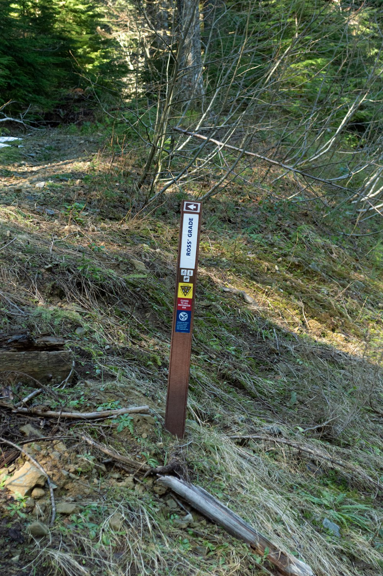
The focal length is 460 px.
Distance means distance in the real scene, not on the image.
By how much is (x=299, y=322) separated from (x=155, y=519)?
13.8 feet

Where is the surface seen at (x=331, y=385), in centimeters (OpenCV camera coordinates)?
(152, 106, 498)

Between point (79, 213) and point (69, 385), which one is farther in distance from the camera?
point (79, 213)

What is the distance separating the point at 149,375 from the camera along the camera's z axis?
3924 millimetres

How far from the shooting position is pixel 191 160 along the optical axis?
6.80 metres

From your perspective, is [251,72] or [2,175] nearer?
[2,175]

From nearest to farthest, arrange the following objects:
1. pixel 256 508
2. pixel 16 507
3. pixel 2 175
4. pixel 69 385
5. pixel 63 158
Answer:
pixel 16 507 → pixel 256 508 → pixel 69 385 → pixel 2 175 → pixel 63 158

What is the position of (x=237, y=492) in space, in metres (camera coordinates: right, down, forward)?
(0.29, 1.29, 2.90)

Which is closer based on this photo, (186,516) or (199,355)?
(186,516)

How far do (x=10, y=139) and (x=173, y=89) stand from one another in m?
4.91

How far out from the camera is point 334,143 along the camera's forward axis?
11.8 meters

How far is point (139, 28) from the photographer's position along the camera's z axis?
6793 mm

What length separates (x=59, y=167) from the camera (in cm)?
801

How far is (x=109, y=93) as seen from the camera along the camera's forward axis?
36.2 feet

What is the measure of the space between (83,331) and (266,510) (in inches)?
83.5

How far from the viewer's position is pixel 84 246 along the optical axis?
5465 mm

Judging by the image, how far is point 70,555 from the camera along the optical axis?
7.14 feet

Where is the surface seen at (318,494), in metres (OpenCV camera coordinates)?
(0.90, 1.46, 3.27)

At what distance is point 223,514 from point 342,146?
1075 centimetres

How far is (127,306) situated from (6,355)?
1740 mm

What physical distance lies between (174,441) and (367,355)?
3354 millimetres

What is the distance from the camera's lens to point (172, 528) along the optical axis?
250cm

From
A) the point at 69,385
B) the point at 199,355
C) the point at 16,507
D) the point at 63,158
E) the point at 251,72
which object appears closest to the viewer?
the point at 16,507
